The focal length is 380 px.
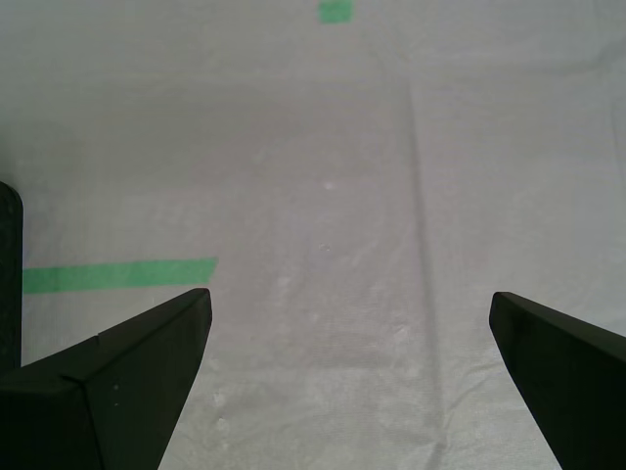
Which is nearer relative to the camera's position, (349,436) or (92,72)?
(349,436)

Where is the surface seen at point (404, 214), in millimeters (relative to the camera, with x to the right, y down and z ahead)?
(67, -18, 301)

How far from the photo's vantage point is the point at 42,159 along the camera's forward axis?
0.29 m

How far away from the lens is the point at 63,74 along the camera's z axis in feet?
0.99

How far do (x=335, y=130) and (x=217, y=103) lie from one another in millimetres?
97

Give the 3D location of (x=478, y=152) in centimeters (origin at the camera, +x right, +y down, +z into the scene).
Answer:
(13.1, -7.0, 31.1)

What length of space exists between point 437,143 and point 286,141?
0.406 ft

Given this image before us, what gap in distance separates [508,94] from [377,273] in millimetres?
190

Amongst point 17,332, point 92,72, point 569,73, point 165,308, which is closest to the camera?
point 165,308

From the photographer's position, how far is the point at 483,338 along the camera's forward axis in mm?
293

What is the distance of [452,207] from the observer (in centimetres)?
30.5

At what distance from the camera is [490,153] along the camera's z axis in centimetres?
31.2

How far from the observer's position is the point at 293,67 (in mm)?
312

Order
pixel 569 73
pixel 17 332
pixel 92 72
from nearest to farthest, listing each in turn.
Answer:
pixel 17 332 → pixel 92 72 → pixel 569 73

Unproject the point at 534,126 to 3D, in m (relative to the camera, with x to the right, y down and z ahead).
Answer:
(0.180, -0.093, 0.317)

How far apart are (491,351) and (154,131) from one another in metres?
0.32

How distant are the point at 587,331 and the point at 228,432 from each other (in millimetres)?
259

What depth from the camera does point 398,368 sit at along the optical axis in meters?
0.29

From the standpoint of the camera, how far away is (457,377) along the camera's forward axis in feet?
0.95

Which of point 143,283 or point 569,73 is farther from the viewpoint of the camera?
point 569,73

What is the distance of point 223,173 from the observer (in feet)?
0.98

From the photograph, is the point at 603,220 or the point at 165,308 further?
the point at 603,220

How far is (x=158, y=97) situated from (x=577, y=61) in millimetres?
357
